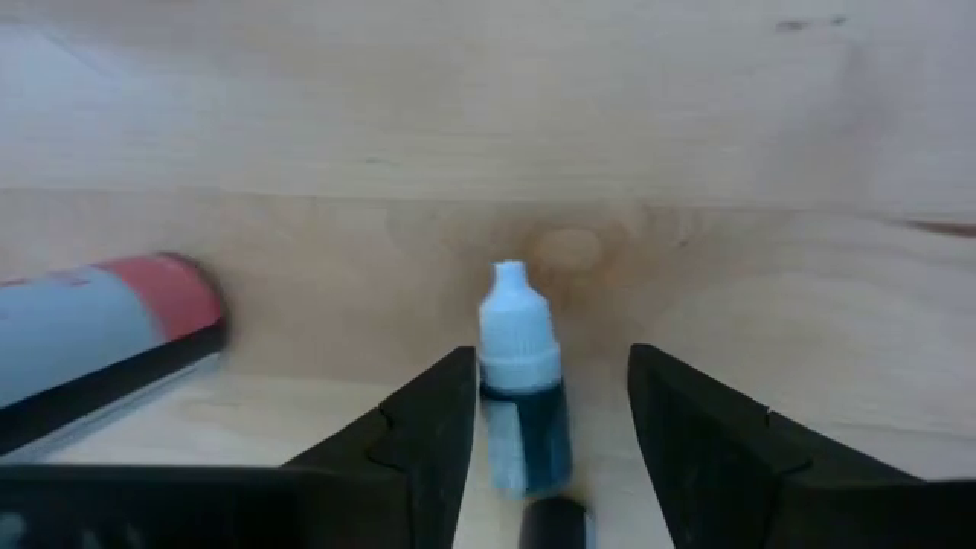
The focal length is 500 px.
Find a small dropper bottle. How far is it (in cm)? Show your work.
Location: (519, 388)
Endpoints: (508, 261), (535, 495)
Apparent span = √((535 − 508)² + (495 − 261)²) = 236 px
Real span ≈ 4.8 cm
Depth = focal length × real span ÷ apparent span = 500 × 4.8 ÷ 236 = 10.2 cm
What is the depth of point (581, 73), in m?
0.100
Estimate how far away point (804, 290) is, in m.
0.105
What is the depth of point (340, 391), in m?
0.128
